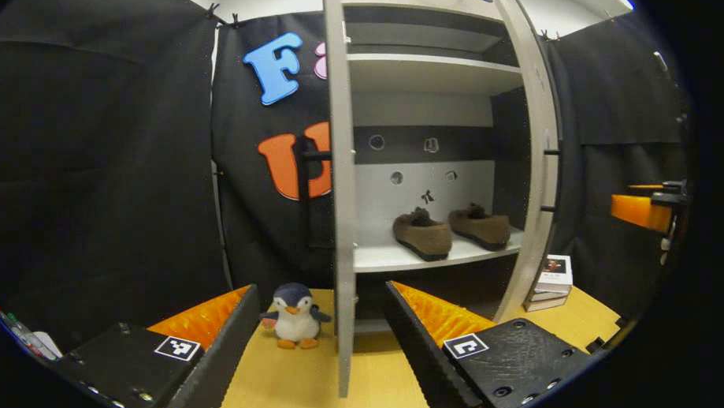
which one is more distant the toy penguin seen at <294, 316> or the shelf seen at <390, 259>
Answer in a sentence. In this photo, of the toy penguin seen at <294, 316> and the shelf seen at <390, 259>, the more distant one is the toy penguin.
